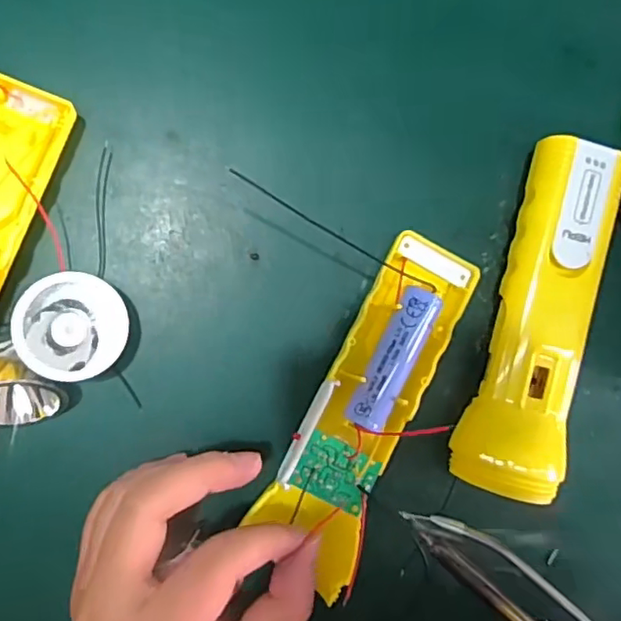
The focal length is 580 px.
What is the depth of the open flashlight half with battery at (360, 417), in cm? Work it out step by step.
Edges: (479, 273), (317, 576)
True size: about 15.4 cm
Apparent size = sqrt((479 - 317)^2 + (576 - 273)^2) = 344 px
Distance = focal length * true size / apparent size = 580 * 15.4 / 344 = 26.0 cm
